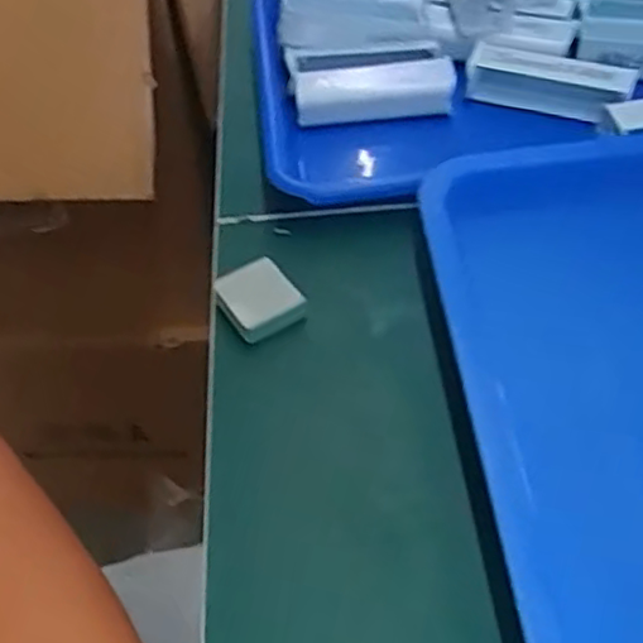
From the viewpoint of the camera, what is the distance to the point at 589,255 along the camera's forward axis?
467 mm

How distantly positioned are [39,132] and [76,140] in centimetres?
2.8

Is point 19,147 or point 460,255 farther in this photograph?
point 19,147

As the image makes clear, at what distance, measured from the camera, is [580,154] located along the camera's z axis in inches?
17.89

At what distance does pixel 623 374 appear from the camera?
1.593 feet

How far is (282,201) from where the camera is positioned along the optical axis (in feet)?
1.57

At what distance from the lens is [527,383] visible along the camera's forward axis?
1.660 ft

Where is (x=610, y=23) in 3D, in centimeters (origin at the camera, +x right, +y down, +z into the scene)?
(19.3, -19.9, 54.7)

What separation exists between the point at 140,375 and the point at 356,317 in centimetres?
42.6

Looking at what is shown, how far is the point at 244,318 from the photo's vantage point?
0.41 meters

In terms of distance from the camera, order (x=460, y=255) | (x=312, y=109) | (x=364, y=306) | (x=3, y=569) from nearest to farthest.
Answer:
1. (x=3, y=569)
2. (x=364, y=306)
3. (x=460, y=255)
4. (x=312, y=109)

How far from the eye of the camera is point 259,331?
41.4 centimetres

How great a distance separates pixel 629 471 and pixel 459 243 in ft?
0.59

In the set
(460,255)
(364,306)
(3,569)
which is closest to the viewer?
(3,569)

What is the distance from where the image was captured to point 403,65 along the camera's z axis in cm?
53.0

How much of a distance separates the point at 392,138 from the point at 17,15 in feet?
0.87

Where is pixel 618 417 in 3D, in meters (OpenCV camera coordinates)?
(0.185, 0.061, 0.491)

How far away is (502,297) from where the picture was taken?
0.49 metres

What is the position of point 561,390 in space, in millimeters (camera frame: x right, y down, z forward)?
(153, 46, 501)

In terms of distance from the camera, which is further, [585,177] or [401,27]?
[401,27]

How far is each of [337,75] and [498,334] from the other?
0.20 meters

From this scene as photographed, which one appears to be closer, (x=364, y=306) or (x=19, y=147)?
(x=364, y=306)

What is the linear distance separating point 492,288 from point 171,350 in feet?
1.35
